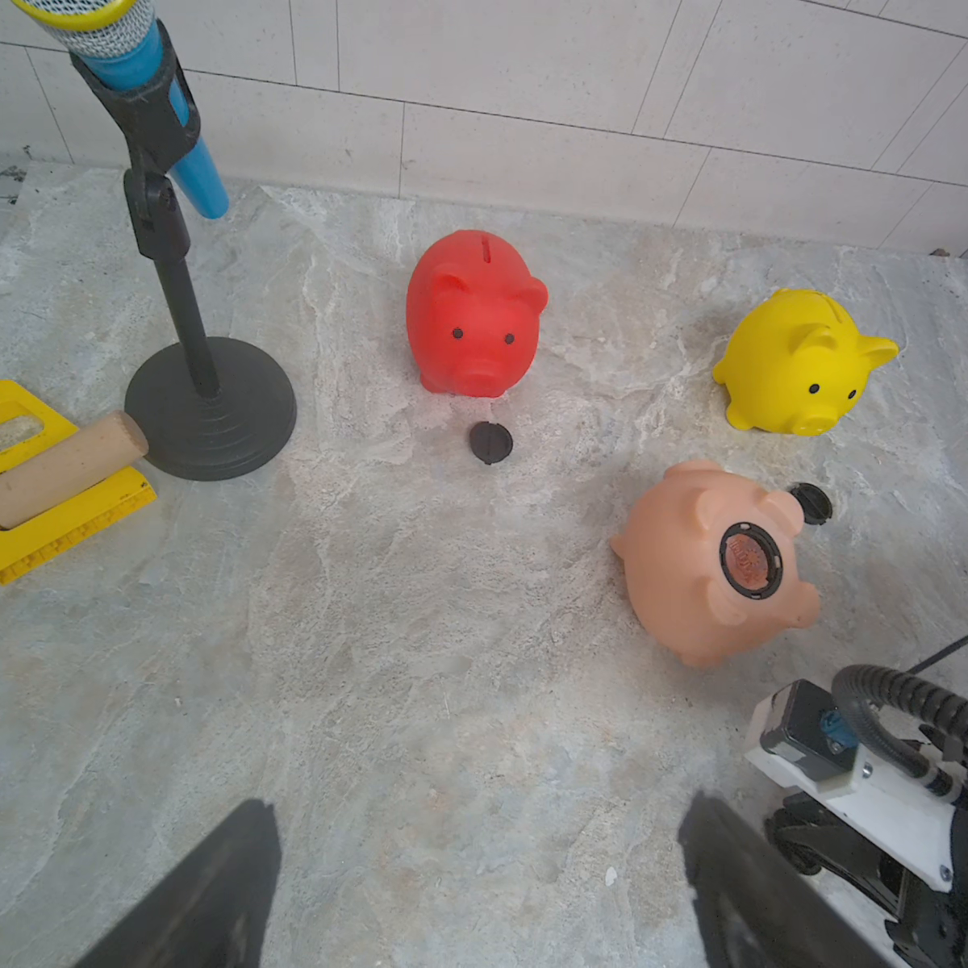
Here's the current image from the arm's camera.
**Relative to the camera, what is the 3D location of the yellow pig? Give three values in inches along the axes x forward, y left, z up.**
(16.9, -9.7, 4.2)

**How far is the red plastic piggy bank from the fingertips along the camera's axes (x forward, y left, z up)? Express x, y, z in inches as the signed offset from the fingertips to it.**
(10.9, 0.2, 7.3)

